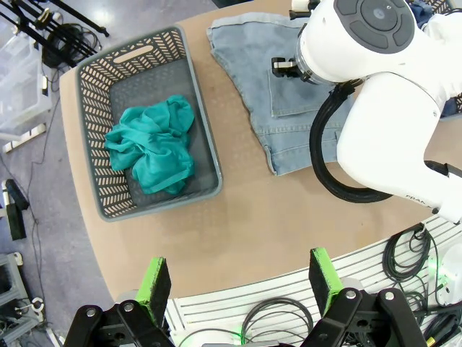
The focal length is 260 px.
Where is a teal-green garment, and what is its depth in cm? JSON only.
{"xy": [149, 139], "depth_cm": 40.0}
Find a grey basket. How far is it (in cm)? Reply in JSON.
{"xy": [149, 69], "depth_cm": 52.1}
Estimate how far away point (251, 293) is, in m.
0.66
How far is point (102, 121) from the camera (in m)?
0.48
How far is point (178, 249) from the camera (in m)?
0.53
